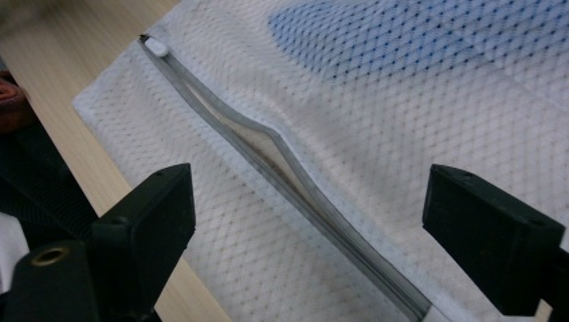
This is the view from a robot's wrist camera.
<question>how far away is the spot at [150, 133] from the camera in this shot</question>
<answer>Roughly 198 mm</answer>
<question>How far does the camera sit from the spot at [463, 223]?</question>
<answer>Roughly 83 mm</answer>
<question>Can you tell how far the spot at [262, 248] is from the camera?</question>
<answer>Roughly 163 mm</answer>
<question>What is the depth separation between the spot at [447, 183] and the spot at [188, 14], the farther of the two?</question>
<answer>Roughly 138 mm</answer>
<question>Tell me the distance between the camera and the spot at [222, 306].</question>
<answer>Roughly 157 mm</answer>
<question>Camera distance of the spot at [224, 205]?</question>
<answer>Roughly 173 mm</answer>
